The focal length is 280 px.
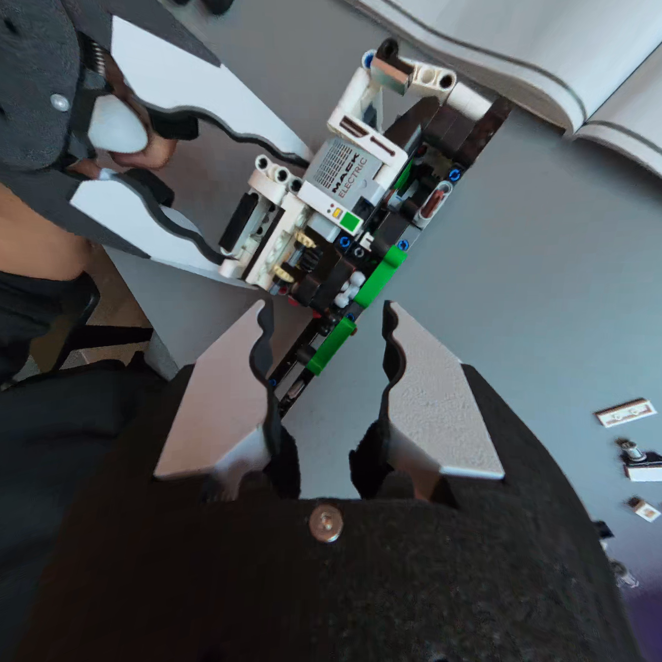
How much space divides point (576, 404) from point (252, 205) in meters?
0.222

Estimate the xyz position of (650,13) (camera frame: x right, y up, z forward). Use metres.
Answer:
(0.144, 0.143, 0.126)

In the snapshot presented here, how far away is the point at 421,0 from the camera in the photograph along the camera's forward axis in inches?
6.67

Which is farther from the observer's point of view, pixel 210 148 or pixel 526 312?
pixel 210 148

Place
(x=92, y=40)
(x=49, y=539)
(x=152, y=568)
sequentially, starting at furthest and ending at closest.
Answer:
(x=49, y=539), (x=92, y=40), (x=152, y=568)

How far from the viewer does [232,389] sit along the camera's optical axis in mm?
82

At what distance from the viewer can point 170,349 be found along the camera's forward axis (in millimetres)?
301

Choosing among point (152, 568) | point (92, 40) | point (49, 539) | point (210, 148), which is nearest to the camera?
point (152, 568)

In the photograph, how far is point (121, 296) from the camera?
1430 millimetres

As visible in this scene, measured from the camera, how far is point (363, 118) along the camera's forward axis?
13.2 cm

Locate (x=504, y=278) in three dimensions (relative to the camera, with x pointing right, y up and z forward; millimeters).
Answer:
(109, 33, 175)

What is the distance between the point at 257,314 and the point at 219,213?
0.184 m

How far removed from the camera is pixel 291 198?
13.1 centimetres

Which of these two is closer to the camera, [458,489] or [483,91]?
[458,489]

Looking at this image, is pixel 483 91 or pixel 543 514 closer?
pixel 543 514

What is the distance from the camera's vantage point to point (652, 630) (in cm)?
16.8

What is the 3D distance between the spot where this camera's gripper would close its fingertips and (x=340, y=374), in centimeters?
9.1

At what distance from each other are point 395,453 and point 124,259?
14.25 inches

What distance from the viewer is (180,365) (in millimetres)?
296

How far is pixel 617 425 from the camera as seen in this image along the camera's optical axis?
0.162m

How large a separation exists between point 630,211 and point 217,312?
299 mm

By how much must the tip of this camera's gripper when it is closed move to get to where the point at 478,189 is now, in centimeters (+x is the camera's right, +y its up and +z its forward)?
(9.3, 7.4, 2.2)

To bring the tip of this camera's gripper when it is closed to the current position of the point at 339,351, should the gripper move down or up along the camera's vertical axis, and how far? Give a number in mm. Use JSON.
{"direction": "down", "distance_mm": 32}

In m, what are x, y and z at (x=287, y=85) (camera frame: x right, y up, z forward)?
(-0.034, 0.189, 0.214)

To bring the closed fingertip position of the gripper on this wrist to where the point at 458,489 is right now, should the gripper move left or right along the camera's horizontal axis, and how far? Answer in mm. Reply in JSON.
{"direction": "right", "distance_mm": 28}

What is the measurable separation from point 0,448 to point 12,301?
0.531ft

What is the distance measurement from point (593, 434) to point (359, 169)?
0.663ft
